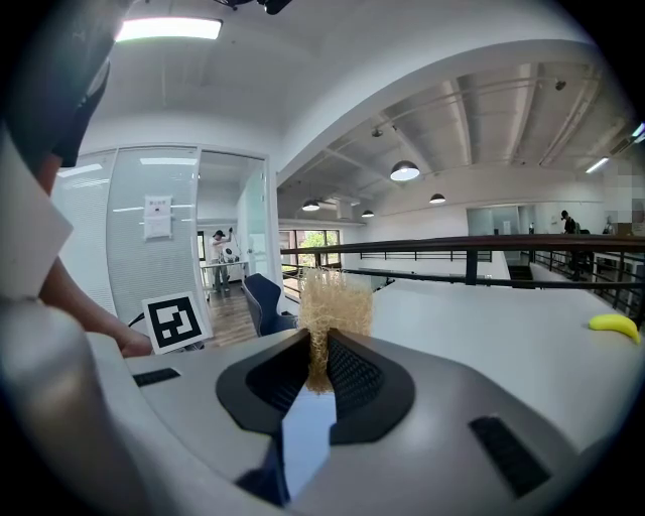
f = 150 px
- What's the range from the camera to pixel column 249, row 186, in centimetres? Leave out the unit.
= 242
- Range to pixel column 216, row 264, in centimetres? Leave out the unit.
= 329
- Okay, how far behind pixel column 379, row 324 does pixel column 350, row 181 sit, in centimetres? Leave out the unit.
= 528
- Estimate the camera's range to pixel column 432, row 221. Give it in centimetres. Leave out the unit.
= 529
- Looking at this photo, is pixel column 258, row 264 or pixel column 299, row 187 farther from where the picture was taken?
= pixel column 299, row 187
- Measure how far pixel column 249, row 186 and pixel column 350, row 181 are from each other. Give it in centimetres. Leave out the unit.
= 443
